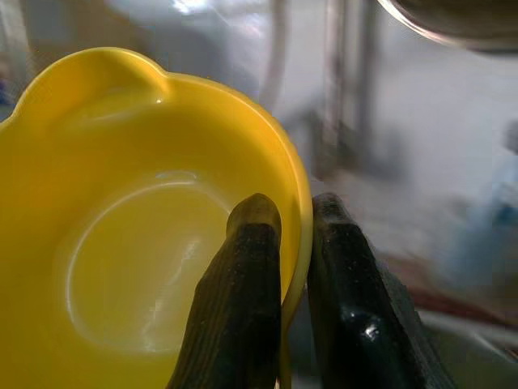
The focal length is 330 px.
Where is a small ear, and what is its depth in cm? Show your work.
Location: (94, 73)
Endpoints: (20, 99), (157, 65)
Size in the image = sqrt((157 - 20)^2 + (99 - 65)^2) = 141 px
True size: about 5.3 cm
Distance from the camera = focal length * true size / size in the image = 330 * 5.3 / 141 = 12.4 cm
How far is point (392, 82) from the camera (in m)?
0.335
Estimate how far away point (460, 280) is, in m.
0.292
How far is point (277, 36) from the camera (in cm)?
37.9
